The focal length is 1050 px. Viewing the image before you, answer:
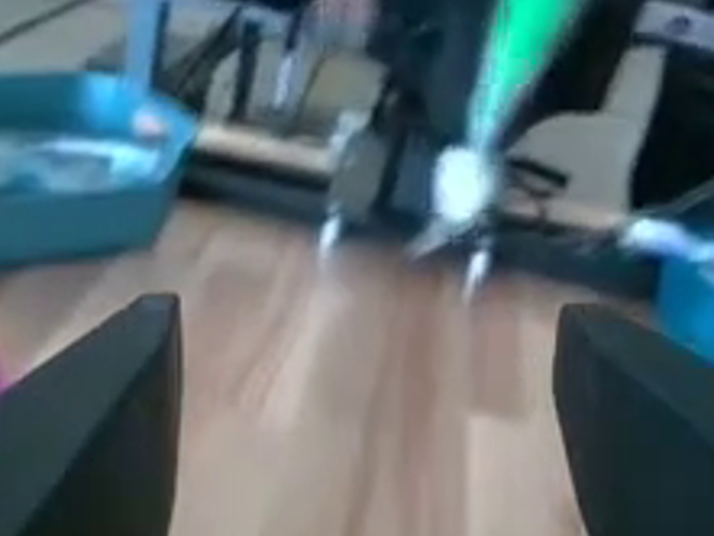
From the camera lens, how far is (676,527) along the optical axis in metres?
0.09

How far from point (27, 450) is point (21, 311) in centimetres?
53.1

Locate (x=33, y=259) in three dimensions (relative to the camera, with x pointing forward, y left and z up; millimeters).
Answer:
(624, 197, 5)

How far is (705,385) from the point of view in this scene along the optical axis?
3.44 inches

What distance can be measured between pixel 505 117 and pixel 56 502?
0.18m

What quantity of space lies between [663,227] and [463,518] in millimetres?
300

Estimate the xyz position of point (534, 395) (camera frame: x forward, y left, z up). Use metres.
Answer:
(0.611, -0.099, -0.071)

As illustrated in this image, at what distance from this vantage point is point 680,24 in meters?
0.29

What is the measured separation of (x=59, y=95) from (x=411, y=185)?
0.865ft

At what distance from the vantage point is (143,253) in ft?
2.23

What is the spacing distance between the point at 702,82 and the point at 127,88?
50.5 centimetres

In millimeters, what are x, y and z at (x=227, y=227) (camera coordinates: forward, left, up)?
(739, 93, 30)

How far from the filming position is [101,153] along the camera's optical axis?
677 mm

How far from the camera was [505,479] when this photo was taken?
52.6 cm

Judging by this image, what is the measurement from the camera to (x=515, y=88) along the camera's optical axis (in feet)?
0.75

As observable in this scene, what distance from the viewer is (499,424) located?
1.880 feet

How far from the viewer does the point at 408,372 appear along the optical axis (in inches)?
23.81

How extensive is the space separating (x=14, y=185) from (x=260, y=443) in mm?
225
